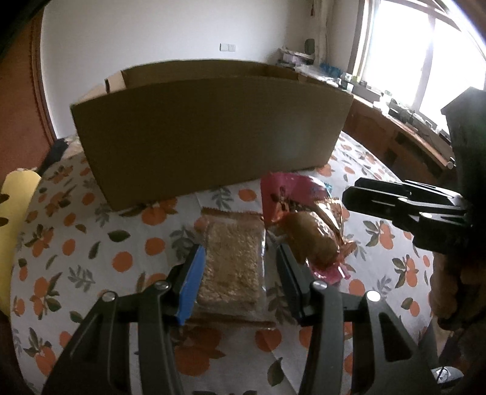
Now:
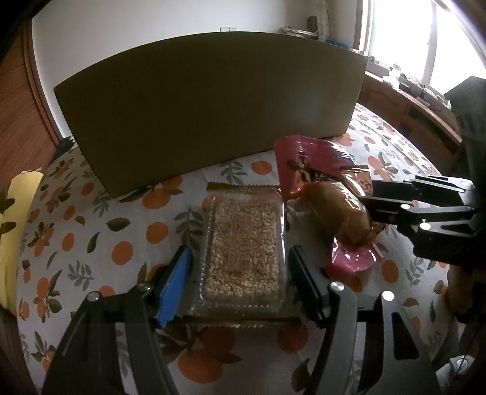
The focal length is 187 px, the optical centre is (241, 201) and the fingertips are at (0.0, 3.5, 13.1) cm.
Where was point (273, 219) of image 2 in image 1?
[255, 242]
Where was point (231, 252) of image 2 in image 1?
[221, 267]
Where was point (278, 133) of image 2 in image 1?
[266, 164]
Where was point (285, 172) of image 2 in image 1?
[268, 203]
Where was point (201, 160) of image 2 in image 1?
[195, 185]
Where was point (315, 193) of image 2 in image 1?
[292, 221]
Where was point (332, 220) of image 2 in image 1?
[305, 244]
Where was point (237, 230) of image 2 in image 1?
[226, 250]
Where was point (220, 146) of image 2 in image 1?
[212, 175]
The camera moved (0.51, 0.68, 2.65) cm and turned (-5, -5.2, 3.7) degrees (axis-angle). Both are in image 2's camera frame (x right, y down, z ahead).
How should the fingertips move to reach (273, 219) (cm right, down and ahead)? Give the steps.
In image 1: (255, 242)
Lens distortion: small
With the camera's turn undone = (255, 242) rotated by (5, 5.2, -3.7) degrees = (274, 224)
Disparity in y = 224 - 219 = 5 px, too small to triangulate
Depth ≈ 12.0 cm
Right of the camera = (x - centre x) * depth / focal length = (273 - 241) * 12.0 / 187 = 2.1 cm
Down from the camera = (y - centre y) * depth / focal length = (219 - 201) * 12.0 / 187 = 1.2 cm
From the fingertips = (right, down, depth) - fingertips = (2.1, 1.2, 12.0) - (0.0, 3.5, 13.1) = (2.1, -2.3, -1.1) cm
Between the fingers? no
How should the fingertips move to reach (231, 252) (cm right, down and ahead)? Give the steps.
In image 1: (221, 267)
Lens distortion: too large to triangulate
Depth ≈ 10.6 cm
Right of the camera = (x - centre x) * depth / focal length = (231 - 241) * 10.6 / 187 = -0.6 cm
Down from the camera = (y - centre y) * depth / focal length = (252 - 201) * 10.6 / 187 = 2.9 cm
From the fingertips = (right, down, depth) - fingertips = (-0.6, 2.9, 10.6) - (0.0, 3.5, 13.1) = (-0.6, -0.6, -2.5) cm
Between the fingers? maybe
